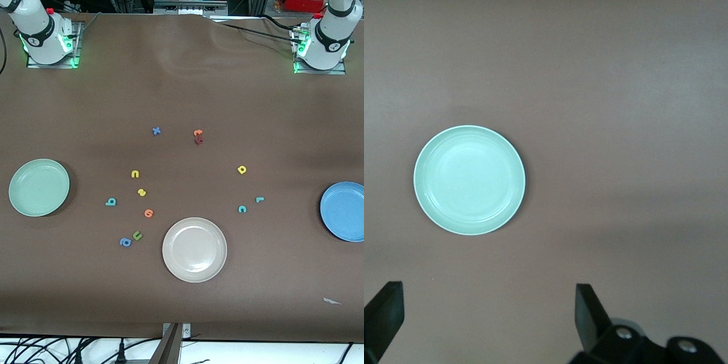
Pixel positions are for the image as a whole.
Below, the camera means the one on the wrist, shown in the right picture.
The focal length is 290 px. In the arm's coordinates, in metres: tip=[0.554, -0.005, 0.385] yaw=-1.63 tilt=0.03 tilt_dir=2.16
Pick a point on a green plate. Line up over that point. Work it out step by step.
Green plate: pixel (469, 180)
Going straight down, the gripper lands at: (508, 187)
Gap right in the image ≈ -0.071 m
Gap up in the image ≈ 0.015 m
Image right, in the arm's axes = (cos(yaw), sin(yaw)) = (cos(-1.63), sin(-1.63)) = (-0.059, -0.998)
Image up, in the arm's axes = (-sin(yaw), cos(yaw)) = (0.998, -0.059)
Move = gap right × image right + gap up × image up = -0.071 × (-0.059, -0.998) + 0.015 × (0.998, -0.059) = (0.019, 0.070) m
Target = tip + move = (0.554, -0.005) + (0.019, 0.070) = (0.573, 0.065) m
Distance to move = √(0.019² + 0.070²) = 0.073 m
Lined up before moving (within 0.02 m)? 0.073 ≥ 0.02, so no
